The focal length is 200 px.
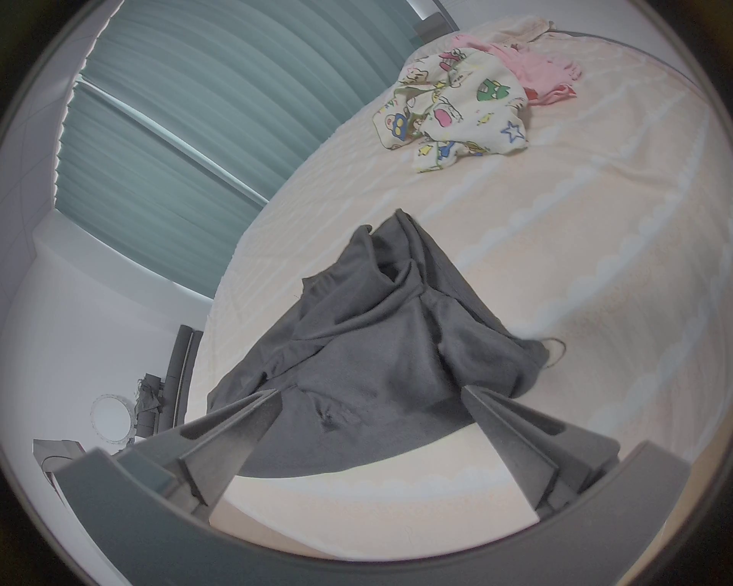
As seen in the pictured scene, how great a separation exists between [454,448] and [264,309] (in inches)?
15.77

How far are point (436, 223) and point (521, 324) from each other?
0.128 meters

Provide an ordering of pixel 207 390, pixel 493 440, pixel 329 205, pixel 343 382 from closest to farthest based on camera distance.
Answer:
pixel 493 440 → pixel 343 382 → pixel 329 205 → pixel 207 390

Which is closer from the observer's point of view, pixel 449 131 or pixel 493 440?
pixel 493 440

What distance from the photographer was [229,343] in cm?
47.9

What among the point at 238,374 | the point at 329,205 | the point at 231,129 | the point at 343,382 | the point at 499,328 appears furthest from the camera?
the point at 231,129

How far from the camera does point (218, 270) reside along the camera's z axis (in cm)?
187.0

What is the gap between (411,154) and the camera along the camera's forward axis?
0.913ft

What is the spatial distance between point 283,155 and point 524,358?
5.722 feet

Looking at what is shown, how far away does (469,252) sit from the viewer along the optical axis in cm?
15.8

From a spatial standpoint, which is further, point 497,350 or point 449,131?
point 449,131

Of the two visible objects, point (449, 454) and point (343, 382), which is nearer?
point (449, 454)

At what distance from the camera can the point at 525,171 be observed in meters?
0.141

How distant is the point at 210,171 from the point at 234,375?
1687mm

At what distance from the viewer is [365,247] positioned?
19.7 centimetres

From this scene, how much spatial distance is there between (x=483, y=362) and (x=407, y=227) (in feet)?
0.451

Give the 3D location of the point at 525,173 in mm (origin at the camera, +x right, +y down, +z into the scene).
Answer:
(155, -116, 141)

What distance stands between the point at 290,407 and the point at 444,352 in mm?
188

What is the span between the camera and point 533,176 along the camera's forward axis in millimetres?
135

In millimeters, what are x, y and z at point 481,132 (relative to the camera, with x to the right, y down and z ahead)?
(124, -171, 155)

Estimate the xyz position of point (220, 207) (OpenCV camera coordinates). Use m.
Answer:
(-1.263, -0.746, 1.392)

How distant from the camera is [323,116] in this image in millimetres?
1109

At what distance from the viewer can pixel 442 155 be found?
211 mm
